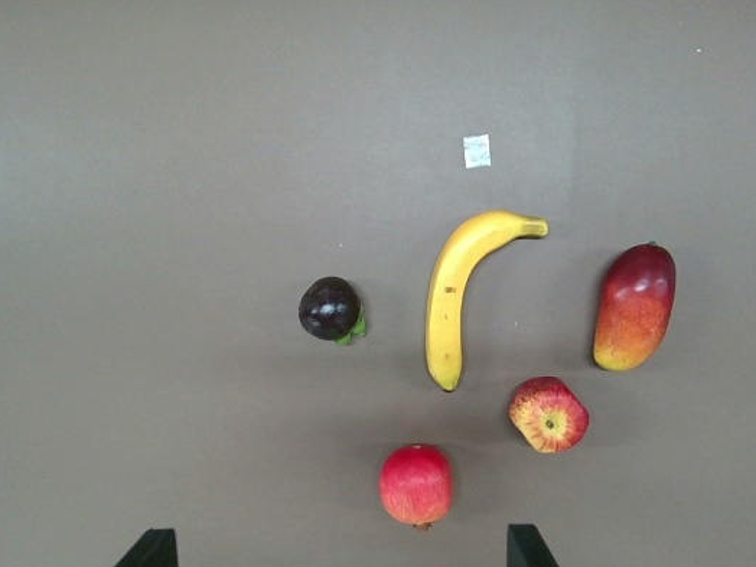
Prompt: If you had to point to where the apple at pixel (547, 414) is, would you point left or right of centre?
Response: right

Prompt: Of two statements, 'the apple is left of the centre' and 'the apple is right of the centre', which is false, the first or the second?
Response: the first

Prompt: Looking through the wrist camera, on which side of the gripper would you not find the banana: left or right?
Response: left

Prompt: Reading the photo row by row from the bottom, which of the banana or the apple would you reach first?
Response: the apple

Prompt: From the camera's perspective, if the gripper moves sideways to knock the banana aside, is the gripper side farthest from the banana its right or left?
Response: left

